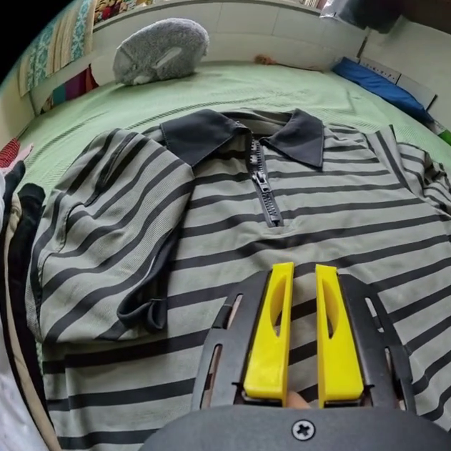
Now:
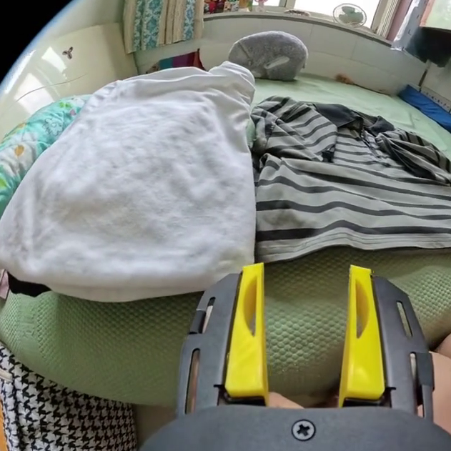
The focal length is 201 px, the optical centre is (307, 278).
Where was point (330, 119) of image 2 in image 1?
[182, 148]
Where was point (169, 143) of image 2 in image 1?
out of view
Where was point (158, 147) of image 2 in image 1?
out of view
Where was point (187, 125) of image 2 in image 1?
out of view
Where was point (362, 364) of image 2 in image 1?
moved
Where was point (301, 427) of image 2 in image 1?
on the gripper
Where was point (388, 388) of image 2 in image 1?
on the gripper
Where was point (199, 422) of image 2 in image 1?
on the gripper
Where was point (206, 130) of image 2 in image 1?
out of view
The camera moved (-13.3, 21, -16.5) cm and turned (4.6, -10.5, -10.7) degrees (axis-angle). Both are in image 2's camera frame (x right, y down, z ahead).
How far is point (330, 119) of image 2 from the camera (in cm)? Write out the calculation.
Match in image 1: (182, 148)
Lens distortion: too large to triangulate
Depth by eye ≈ 37.4 cm
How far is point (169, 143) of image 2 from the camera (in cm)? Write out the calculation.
Match in image 1: out of view, so can't triangulate
Depth by eye ≈ 13.2 cm
